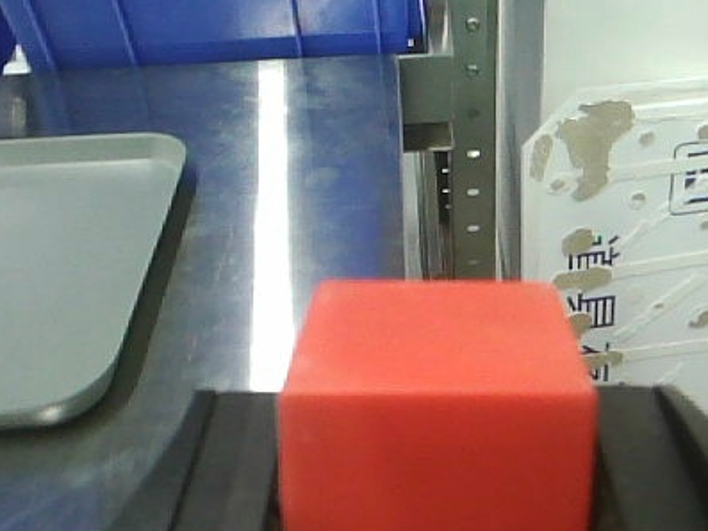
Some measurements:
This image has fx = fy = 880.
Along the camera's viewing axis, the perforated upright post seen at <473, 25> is 82.5 cm out.
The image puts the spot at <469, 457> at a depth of 9.3 cm.
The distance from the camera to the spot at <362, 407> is 9.1 cm.
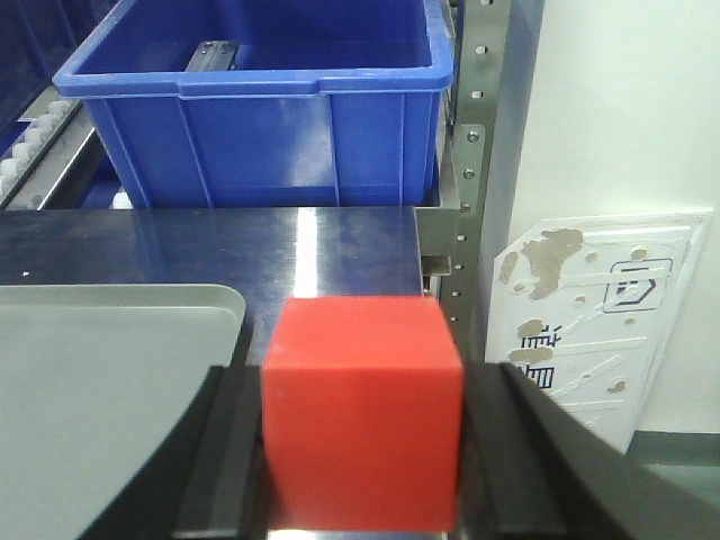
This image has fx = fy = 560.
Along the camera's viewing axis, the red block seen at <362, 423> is 9.4 cm out.
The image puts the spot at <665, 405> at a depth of 106.9 cm.
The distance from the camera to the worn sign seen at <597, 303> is 89.1 cm.
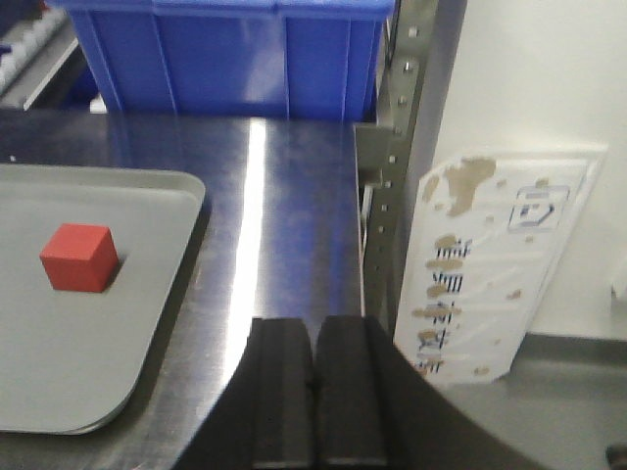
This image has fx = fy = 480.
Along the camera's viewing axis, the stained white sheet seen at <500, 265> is 97.8 cm out.
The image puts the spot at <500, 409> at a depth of 116.9 cm.
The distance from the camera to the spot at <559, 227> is 93.0 cm.
